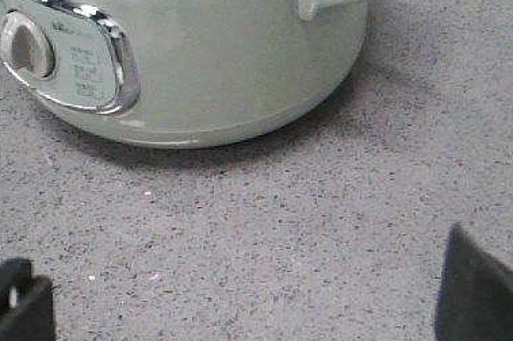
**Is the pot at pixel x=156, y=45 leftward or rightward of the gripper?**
Left

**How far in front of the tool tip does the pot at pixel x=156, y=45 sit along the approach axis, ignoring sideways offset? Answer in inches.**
9.3 in

